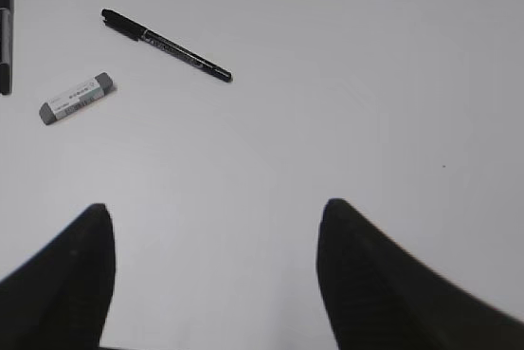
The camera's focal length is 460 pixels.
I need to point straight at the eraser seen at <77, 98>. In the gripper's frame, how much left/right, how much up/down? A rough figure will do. 0.11 m left / 0.05 m down
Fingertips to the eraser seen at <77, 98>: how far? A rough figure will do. 0.30 m
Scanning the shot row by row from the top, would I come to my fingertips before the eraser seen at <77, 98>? no
